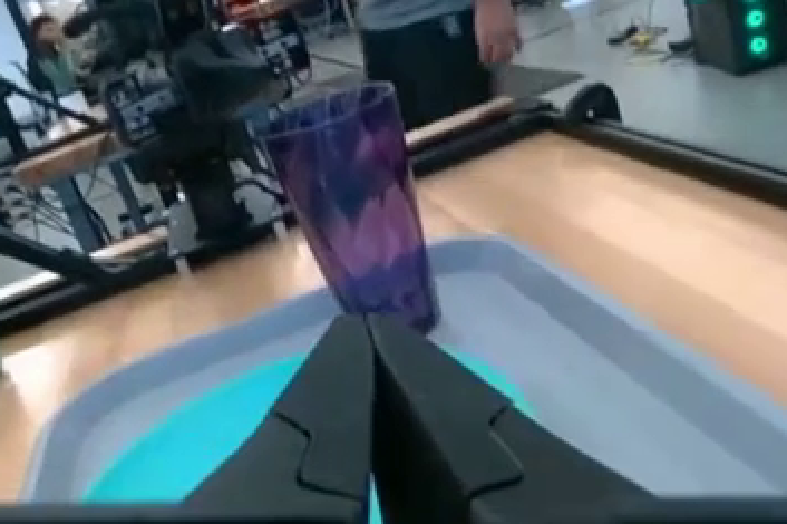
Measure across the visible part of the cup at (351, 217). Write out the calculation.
Real size ≈ 7.2 cm
Opposite edges: (303, 230), (416, 202)
Size in the image = √((416 − 303)² + (230 − 202)²) = 116 px
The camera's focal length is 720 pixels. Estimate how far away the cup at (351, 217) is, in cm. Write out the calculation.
Distance = focal length × real size / size in the image = 720 × 7.2 / 116 = 44.7 cm
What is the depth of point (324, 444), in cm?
6.5
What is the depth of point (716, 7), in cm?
315.1
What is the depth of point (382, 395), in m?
0.088
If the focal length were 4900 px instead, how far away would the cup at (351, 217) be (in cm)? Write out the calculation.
Distance = focal length × real size / size in the image = 4900 × 7.2 / 116 = 304.1 cm
